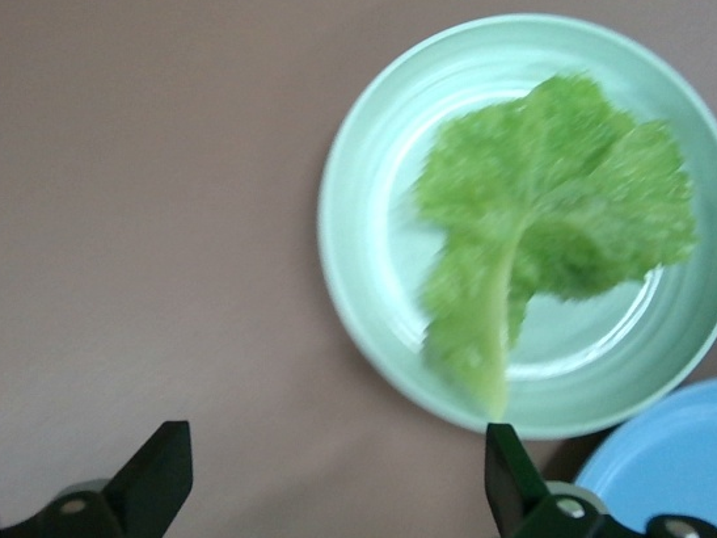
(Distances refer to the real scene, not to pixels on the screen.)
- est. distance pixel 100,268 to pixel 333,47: 166 mm
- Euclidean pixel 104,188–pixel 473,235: 189 mm
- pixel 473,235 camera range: 240 mm
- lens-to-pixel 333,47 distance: 267 mm
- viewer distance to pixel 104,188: 263 mm
